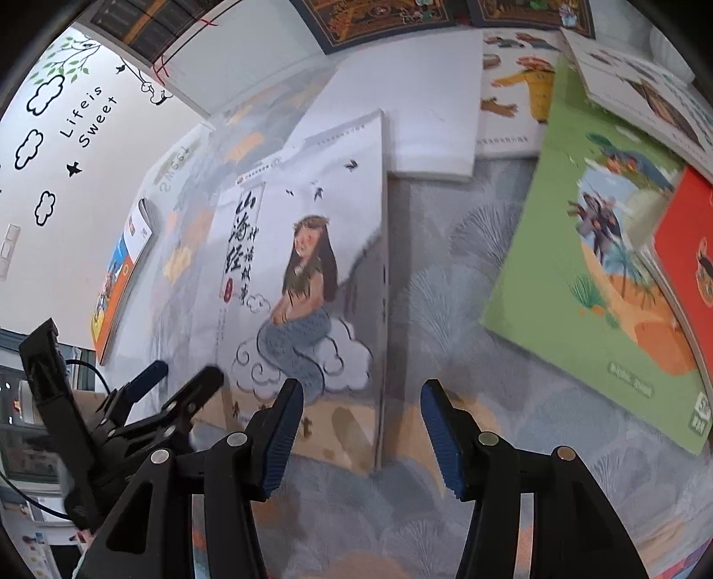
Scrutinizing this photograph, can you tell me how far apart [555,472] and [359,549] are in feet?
0.394

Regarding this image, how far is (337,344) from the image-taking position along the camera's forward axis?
134 millimetres

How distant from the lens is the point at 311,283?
149mm

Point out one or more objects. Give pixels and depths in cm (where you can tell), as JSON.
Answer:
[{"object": "dark framed pictures", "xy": [383, 18]}, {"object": "mermaid book", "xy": [312, 276], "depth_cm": 15.0}, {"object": "red book", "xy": [690, 250]}, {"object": "green book", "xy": [592, 285], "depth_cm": 9.1}]

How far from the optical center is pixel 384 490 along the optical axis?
0.388 feet

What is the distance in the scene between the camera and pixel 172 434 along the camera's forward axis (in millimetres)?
97

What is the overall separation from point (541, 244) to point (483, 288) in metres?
0.036

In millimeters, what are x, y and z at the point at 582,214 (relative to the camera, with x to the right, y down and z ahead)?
(107, -48, 93)

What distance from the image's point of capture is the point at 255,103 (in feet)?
0.961

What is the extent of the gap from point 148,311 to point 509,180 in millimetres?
371

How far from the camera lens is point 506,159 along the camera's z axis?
0.419 feet

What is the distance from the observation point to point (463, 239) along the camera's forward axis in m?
0.131

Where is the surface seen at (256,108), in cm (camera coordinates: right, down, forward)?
(-14.2, -28.2, 28.1)

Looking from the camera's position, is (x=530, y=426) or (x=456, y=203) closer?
(x=530, y=426)

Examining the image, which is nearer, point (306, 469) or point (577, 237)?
point (577, 237)

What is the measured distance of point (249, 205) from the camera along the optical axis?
199 millimetres

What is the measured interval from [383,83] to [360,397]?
0.866 ft

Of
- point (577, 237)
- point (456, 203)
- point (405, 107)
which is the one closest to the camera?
point (577, 237)
